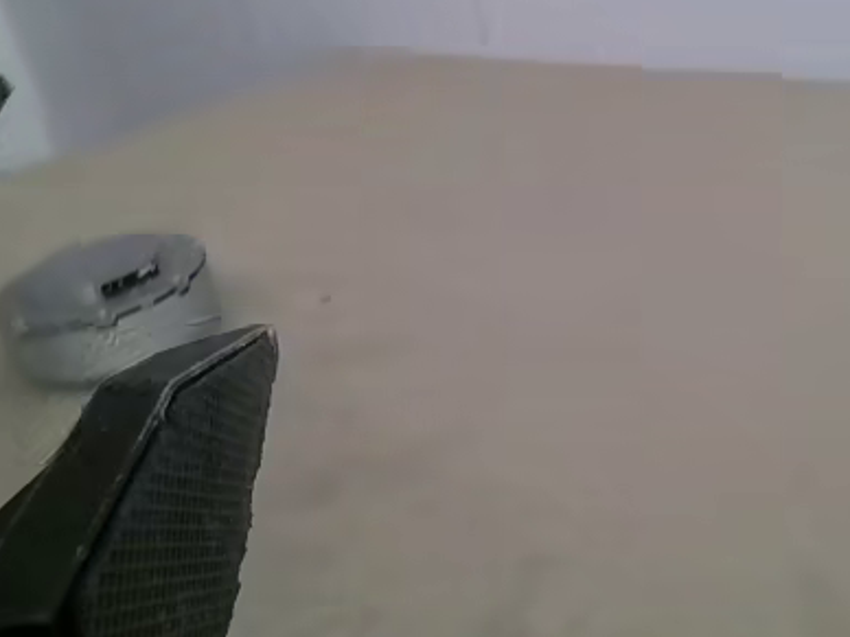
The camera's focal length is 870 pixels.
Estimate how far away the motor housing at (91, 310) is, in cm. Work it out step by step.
Real span ~ 9.0 cm
Opposite edges: (5, 348), (206, 261)
Span in pixels = sqrt((206 - 5)**2 + (348 - 261)**2) = 219 px
Depth = focal length * real span / span in pixels = 870 * 9.0 / 219 = 35.8 cm
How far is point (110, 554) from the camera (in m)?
0.062
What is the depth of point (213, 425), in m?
0.083
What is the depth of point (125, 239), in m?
0.410
